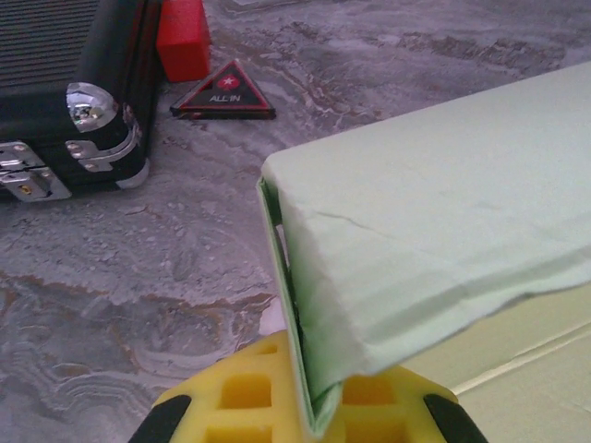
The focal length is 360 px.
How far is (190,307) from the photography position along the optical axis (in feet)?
0.558

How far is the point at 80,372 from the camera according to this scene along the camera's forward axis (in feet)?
0.511

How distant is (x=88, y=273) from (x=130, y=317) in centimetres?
3.6

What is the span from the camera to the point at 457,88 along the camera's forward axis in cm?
24.9

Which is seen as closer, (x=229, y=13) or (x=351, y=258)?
(x=351, y=258)

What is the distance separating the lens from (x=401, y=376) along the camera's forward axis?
68 mm

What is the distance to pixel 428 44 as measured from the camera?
0.911 feet

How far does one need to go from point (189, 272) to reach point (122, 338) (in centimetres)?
4.1

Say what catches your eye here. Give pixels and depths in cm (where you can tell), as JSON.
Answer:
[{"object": "box", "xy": [443, 212]}, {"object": "red block", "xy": [182, 39], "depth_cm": 24.1}, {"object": "small black-and-red triangle", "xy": [224, 94], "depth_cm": 24.1}, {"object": "black case", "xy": [55, 74], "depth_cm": 16.2}]

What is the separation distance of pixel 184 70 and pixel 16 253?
156mm

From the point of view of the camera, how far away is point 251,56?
0.907 feet

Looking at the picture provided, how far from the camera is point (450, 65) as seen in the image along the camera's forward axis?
0.863 feet

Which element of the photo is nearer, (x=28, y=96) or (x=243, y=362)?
(x=243, y=362)

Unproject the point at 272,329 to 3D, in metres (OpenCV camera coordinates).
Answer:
(-0.012, 0.049, 0.164)

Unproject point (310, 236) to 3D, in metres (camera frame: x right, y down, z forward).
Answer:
(0.002, 0.003, 0.066)

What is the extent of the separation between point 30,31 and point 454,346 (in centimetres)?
25.0

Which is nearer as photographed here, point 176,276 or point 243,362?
point 243,362

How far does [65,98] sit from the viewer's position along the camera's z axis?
0.510 feet
